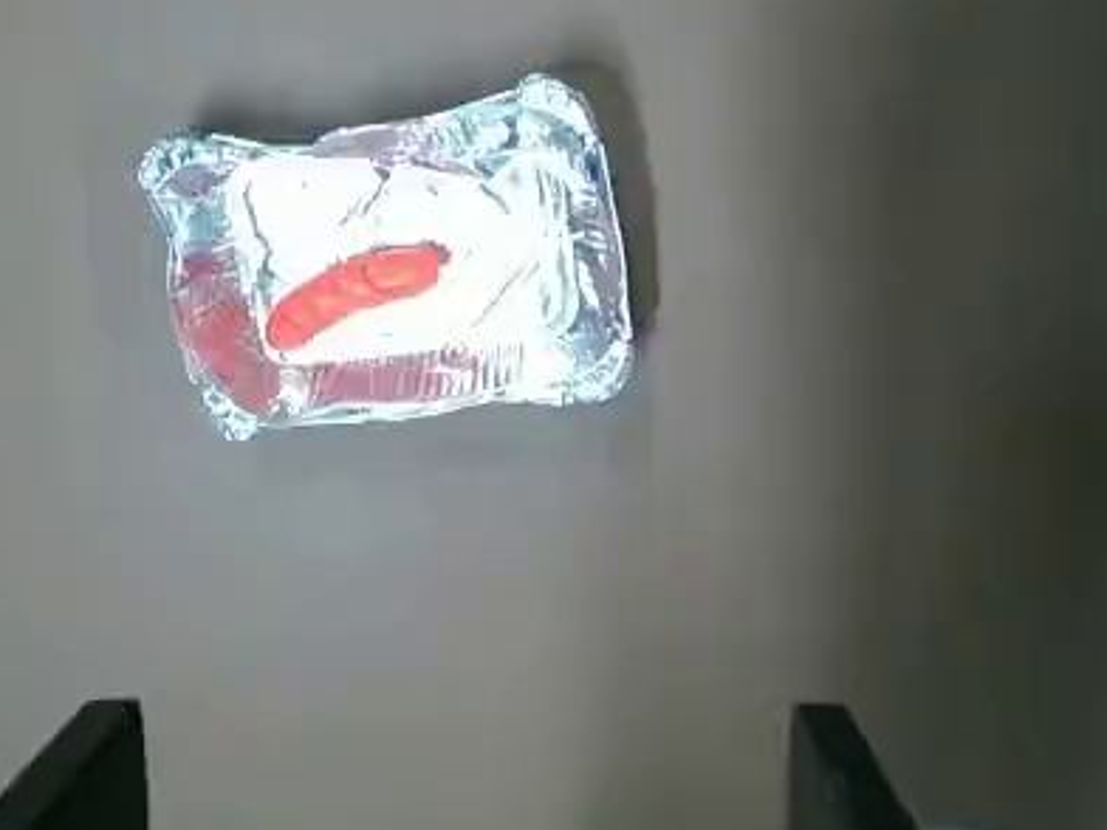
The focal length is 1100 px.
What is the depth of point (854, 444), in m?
0.585
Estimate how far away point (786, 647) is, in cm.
61.7
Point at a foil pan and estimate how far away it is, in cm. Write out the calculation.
Pixel: (410, 266)
Edges: (174, 304), (620, 230)
Size in the image = sqrt((620 - 174)^2 + (304 - 230)^2) = 452 px
Physical size ≈ 22.8 cm
Depth = focal length * physical size / size in the image = 1100 * 22.8 / 452 = 55.5 cm
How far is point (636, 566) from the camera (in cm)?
61.1
